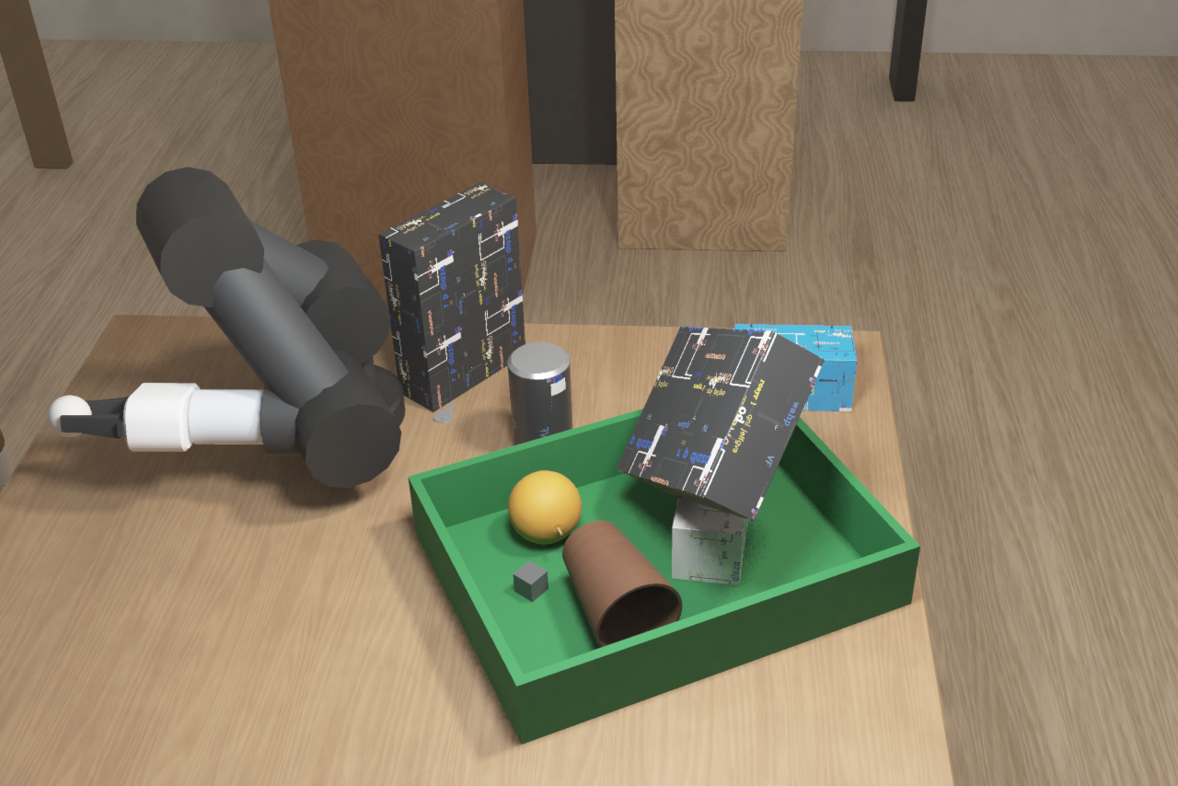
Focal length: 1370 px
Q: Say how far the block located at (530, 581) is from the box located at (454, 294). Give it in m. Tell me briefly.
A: The block located at (530, 581) and the box located at (454, 294) are 0.37m apart.
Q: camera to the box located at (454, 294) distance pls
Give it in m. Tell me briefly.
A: From the viewpoint of this photo, the box located at (454, 294) is 1.52m away.
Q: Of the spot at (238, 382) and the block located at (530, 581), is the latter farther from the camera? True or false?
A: False.
